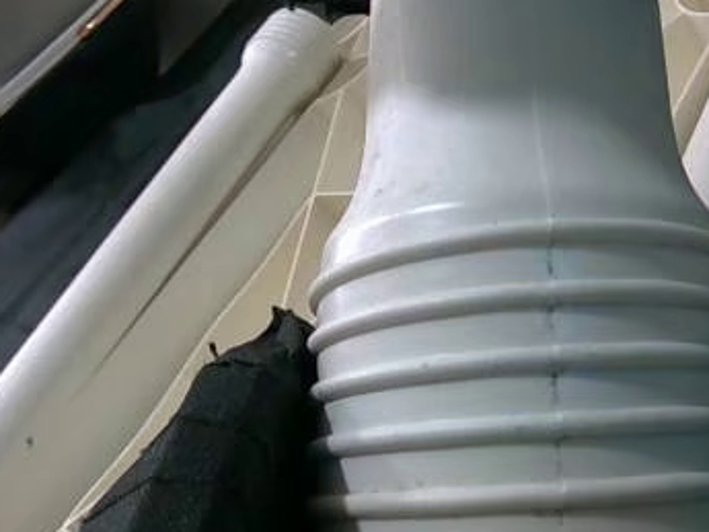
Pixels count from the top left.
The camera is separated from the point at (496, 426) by 7.2 centimeters.
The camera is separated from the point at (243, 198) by 41.2 centimeters.
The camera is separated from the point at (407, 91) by 9.6 centimeters.
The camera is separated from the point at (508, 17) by 9.3 centimeters.
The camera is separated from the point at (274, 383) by 8.6 centimeters.
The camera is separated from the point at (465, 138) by 8.7 centimeters.
